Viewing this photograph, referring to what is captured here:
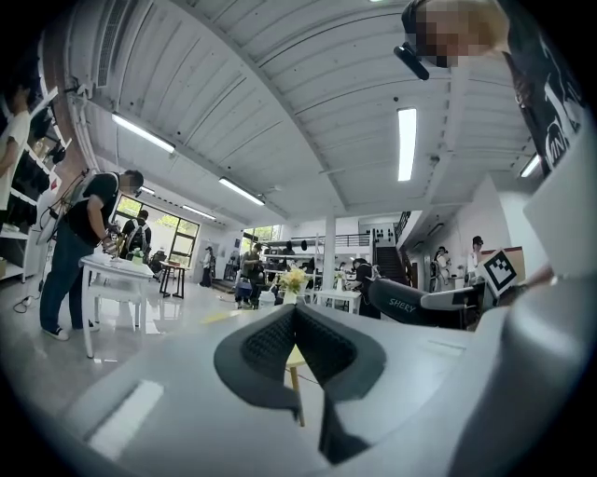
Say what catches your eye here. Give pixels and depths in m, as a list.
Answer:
- case (410, 305): 0.201 m

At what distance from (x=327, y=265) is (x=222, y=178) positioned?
3.223 metres

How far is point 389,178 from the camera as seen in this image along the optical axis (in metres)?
2.512

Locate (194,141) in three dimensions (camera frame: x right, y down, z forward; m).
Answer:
(-1.874, -1.775, 1.978)

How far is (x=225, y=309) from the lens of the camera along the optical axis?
2925 mm

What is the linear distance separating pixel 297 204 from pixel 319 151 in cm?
206.6

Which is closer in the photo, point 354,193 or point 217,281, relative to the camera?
point 354,193

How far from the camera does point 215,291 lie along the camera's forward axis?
4.594 metres

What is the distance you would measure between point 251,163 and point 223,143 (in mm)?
681

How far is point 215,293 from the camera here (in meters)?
4.171

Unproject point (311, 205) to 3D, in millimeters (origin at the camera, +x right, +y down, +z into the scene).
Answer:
(467, -934, 4144)

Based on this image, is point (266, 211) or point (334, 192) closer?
point (334, 192)

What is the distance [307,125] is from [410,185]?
8.564ft

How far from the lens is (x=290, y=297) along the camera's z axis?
78.5 cm

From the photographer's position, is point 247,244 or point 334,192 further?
point 247,244

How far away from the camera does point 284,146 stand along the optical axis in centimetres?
216.7

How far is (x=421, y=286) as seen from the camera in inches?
218.25

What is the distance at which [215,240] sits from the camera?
5.577 meters
